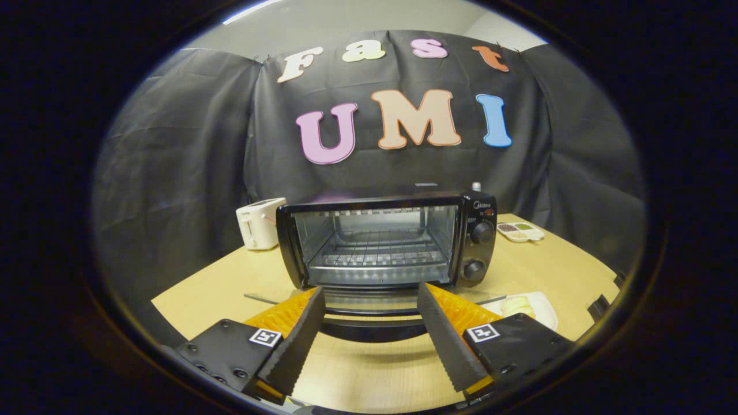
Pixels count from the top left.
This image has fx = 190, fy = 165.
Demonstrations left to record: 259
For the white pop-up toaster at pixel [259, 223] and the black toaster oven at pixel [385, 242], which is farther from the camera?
The white pop-up toaster sits farther back.
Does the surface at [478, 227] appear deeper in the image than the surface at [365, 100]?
no
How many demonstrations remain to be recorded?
There are 259 demonstrations left to record.
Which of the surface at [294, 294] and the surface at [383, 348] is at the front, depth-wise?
The surface at [383, 348] is nearer.
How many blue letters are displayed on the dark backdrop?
There is one blue letter on the backdrop.
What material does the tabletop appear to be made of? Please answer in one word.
Wood
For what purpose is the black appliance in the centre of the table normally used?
Toasting or baking food
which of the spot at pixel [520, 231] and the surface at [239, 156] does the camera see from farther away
That's the surface at [239, 156].
